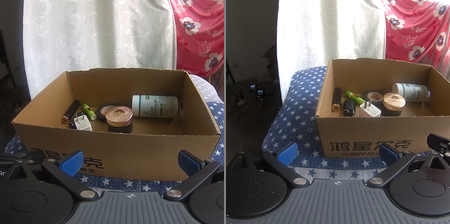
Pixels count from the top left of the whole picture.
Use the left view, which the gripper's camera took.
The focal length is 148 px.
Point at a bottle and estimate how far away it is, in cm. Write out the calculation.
Position in the image: (155, 109)
Edges: (156, 117), (157, 95)
Span in pixels = √((157 − 156)² + (117 − 95)²) = 22 px
Actual span ≈ 5.3 cm
Depth = focal length × actual span ÷ span in pixels = 148 × 5.3 ÷ 22 = 35.7 cm
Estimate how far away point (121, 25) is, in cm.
85.1
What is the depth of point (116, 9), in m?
0.742
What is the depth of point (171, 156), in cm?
18.0
